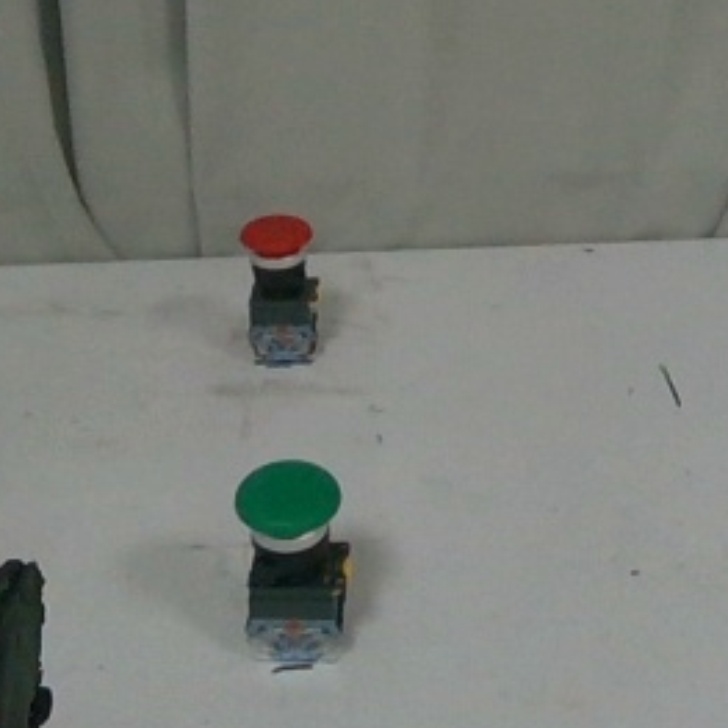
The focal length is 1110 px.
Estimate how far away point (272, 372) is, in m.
0.60
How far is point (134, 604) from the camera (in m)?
0.46
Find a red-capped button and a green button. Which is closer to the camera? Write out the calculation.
Red-capped button: pixel (269, 236), depth: about 57.7 cm
Green button: pixel (289, 499), depth: about 39.1 cm
Comparison: 39.1 < 57.7
Answer: green button
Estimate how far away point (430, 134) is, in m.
0.66
